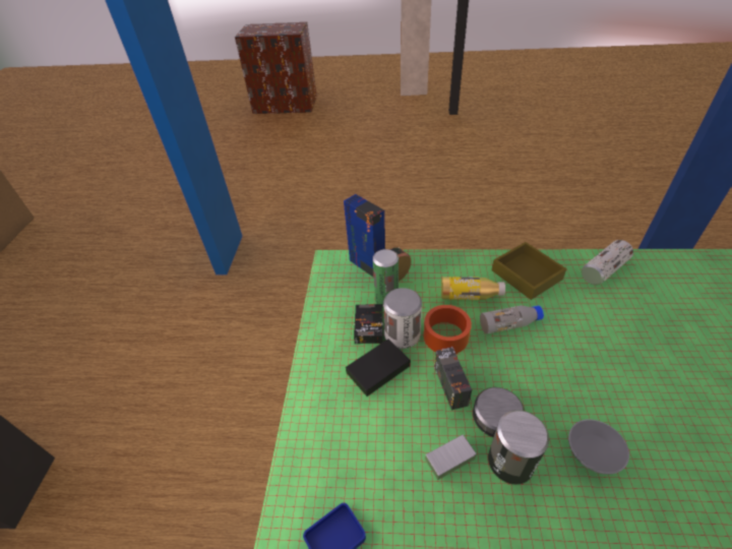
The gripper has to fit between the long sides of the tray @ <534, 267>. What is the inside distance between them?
9.6 centimeters

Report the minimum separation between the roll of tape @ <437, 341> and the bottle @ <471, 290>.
4.6 centimeters

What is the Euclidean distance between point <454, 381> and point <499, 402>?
8.4 centimeters

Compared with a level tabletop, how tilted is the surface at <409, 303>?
0°

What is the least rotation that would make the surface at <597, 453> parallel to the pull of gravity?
90°

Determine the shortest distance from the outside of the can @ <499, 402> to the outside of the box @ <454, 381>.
0.9 centimeters

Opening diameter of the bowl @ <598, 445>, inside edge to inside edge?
8.7 centimeters

